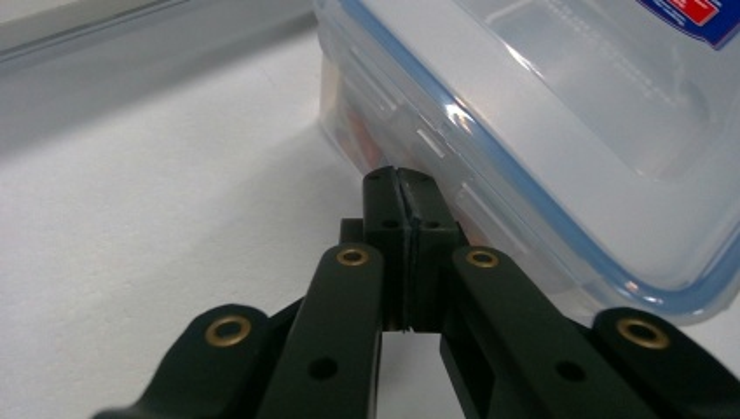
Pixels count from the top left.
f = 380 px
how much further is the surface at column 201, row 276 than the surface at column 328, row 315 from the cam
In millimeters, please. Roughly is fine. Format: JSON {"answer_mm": 62}
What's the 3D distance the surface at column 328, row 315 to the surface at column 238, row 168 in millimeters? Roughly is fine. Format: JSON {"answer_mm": 96}
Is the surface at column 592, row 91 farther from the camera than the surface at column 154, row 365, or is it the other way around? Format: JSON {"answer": "surface at column 592, row 91"}
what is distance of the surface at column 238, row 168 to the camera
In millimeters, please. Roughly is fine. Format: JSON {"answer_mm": 141}
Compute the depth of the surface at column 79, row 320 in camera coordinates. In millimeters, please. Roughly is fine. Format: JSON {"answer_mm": 112}
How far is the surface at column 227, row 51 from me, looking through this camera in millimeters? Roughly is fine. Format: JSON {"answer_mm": 161}
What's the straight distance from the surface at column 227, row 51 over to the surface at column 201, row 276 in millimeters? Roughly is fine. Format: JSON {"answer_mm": 98}
